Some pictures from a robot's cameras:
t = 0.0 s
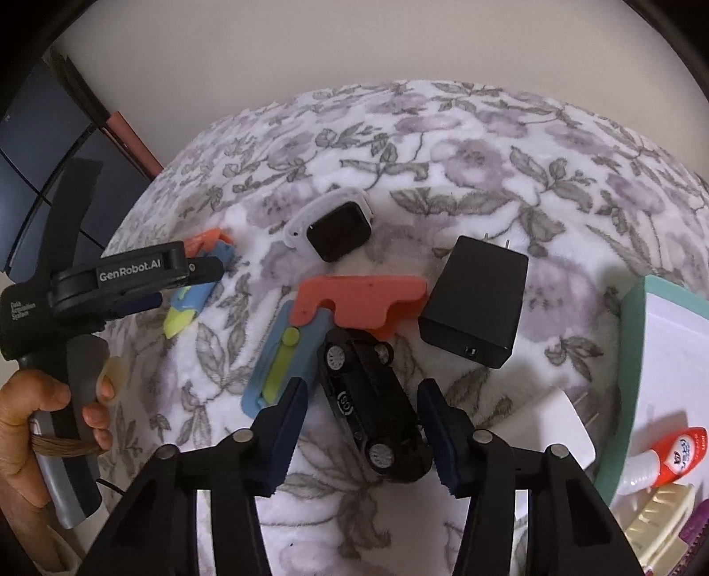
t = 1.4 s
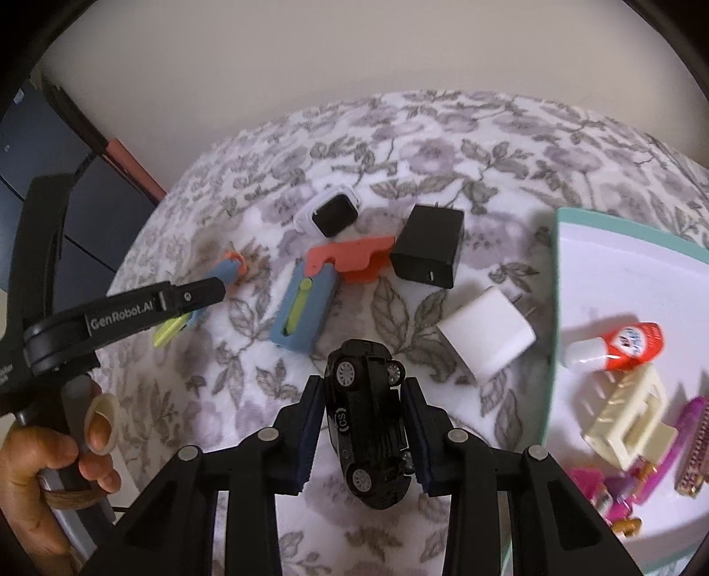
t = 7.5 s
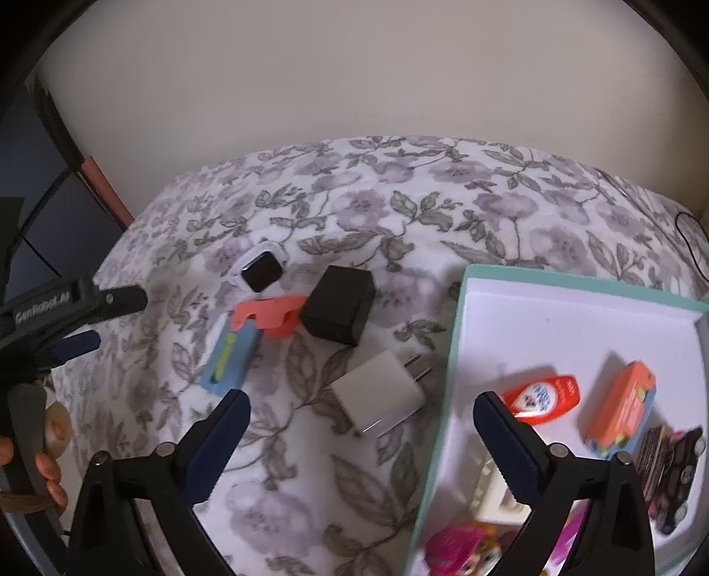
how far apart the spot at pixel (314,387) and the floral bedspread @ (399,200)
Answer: 20.7 centimeters.
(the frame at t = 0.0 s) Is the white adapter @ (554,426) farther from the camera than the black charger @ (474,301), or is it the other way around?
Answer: The black charger.
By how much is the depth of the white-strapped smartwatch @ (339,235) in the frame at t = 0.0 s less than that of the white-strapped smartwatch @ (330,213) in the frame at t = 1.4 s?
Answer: 5.8 centimeters.
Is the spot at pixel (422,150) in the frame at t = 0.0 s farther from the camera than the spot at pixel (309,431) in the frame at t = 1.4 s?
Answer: Yes.
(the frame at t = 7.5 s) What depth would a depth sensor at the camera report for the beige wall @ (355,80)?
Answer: 31.3 centimeters.
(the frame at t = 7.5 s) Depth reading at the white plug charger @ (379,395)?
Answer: 15.0 centimeters.
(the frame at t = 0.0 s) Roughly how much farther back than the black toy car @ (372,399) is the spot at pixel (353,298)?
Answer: 3.0 centimeters.
